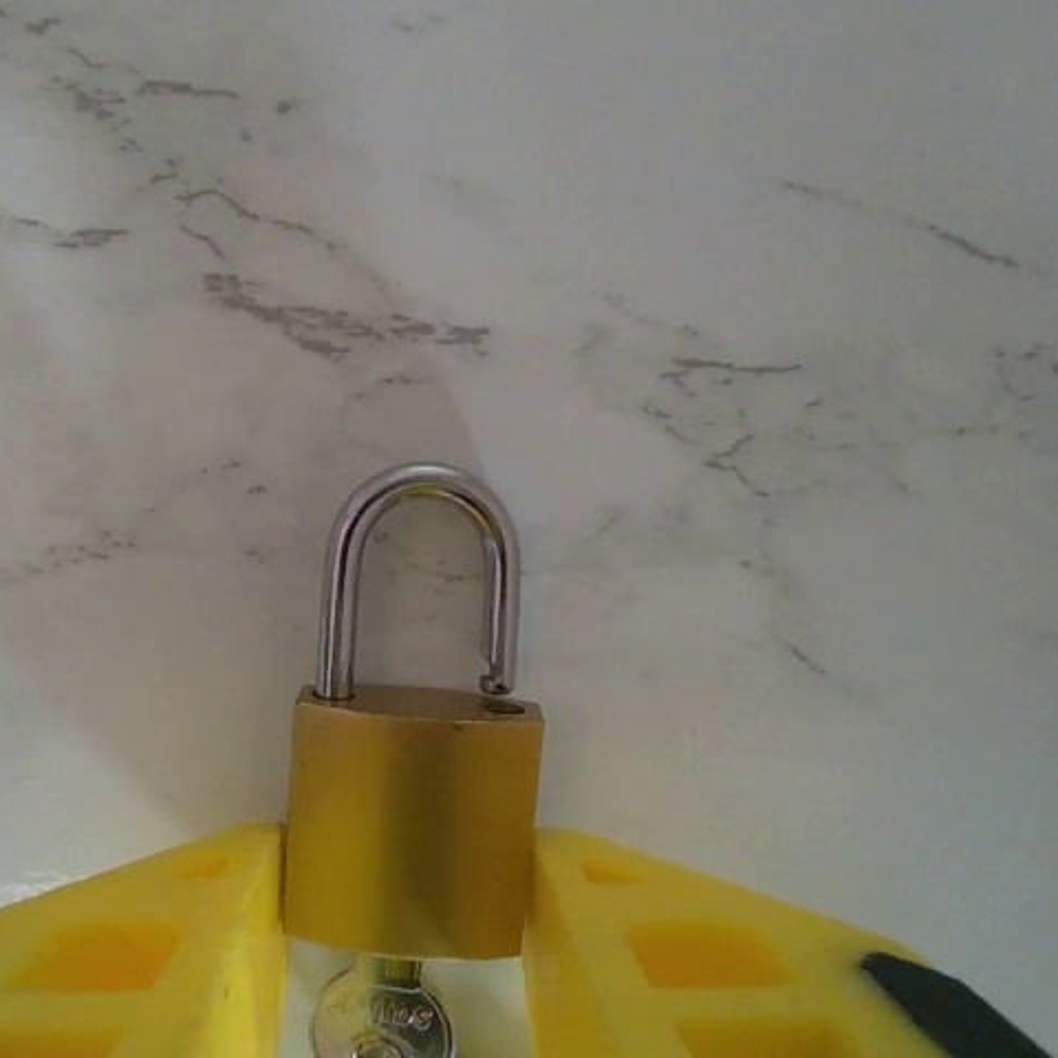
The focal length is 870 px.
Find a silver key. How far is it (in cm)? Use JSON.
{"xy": [380, 1012], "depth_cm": 9.1}
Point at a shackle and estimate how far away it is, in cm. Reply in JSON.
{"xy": [404, 483], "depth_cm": 8.9}
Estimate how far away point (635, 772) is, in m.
0.093
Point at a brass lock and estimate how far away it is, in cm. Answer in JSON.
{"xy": [413, 787], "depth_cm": 8.2}
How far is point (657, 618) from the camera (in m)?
0.091
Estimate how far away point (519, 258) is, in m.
0.089
